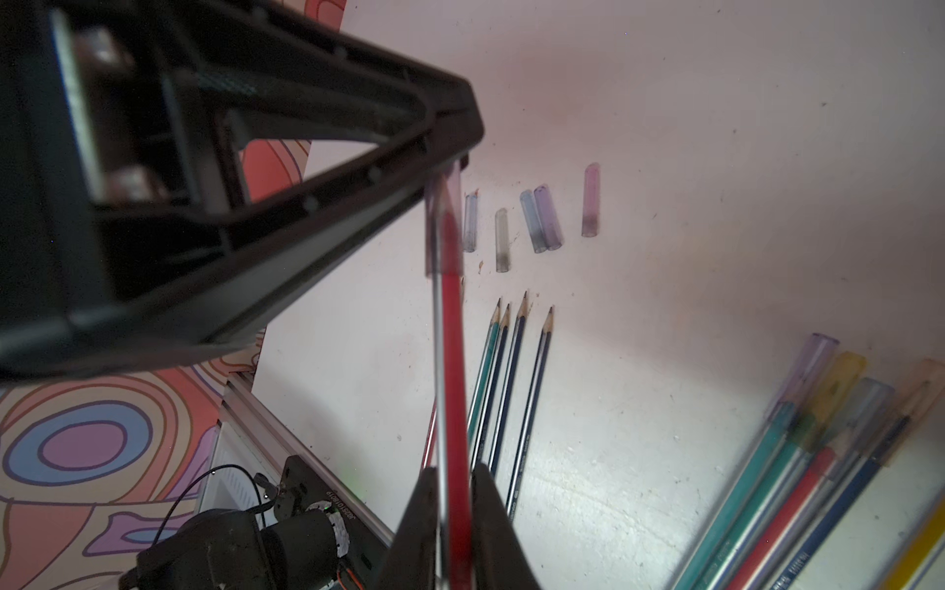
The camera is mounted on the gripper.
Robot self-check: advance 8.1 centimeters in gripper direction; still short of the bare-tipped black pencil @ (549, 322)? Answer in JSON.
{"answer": true}

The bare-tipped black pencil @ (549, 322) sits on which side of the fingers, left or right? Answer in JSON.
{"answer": "right"}

